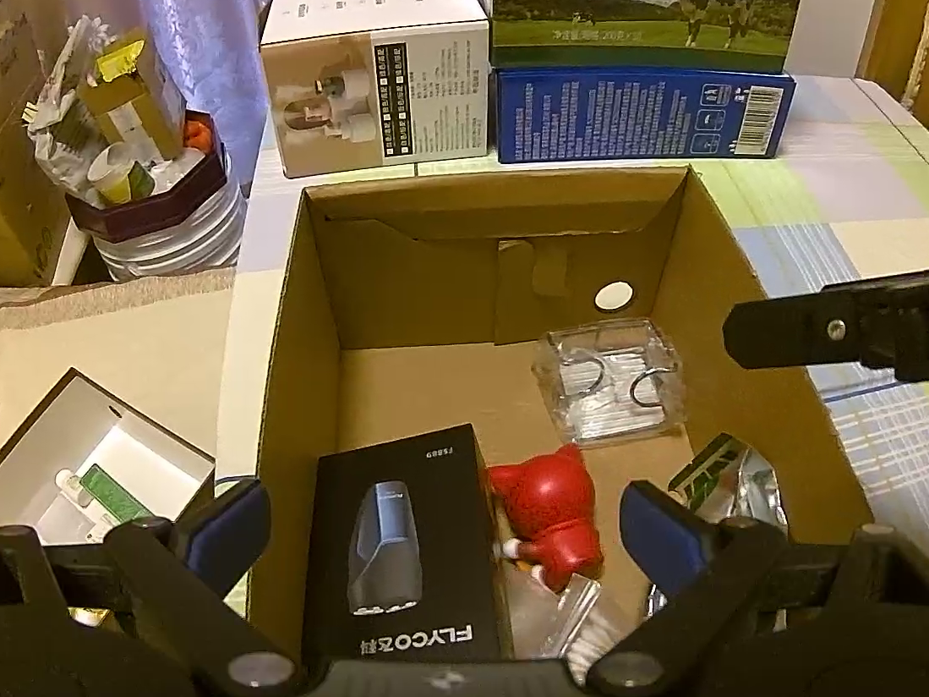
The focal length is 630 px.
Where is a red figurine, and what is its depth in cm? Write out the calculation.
Pixel: (545, 519)
Endpoints: (511, 527), (593, 512)
Size in pixels = sqrt((593 - 511)**2 + (527 - 512)**2) = 83 px
True size ~ 4.1 cm
Distance from the camera = focal length * true size / size in pixels = 630 * 4.1 / 83 = 31.1 cm
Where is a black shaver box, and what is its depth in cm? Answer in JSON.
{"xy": [401, 545], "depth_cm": 24.9}
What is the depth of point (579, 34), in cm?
44.9
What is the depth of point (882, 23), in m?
0.612
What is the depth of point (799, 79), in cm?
66.4
